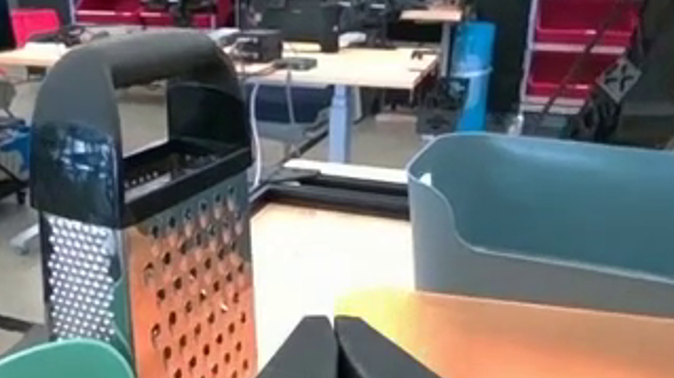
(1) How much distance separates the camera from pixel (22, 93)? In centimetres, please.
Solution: 340.1 centimetres
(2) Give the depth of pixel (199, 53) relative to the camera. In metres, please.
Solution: 0.339 metres
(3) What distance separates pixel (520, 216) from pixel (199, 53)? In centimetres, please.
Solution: 42.0 centimetres
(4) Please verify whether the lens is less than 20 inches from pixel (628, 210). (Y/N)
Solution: N
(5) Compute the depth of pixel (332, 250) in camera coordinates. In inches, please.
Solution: 27.3 inches
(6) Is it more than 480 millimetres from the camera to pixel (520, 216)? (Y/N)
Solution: Y
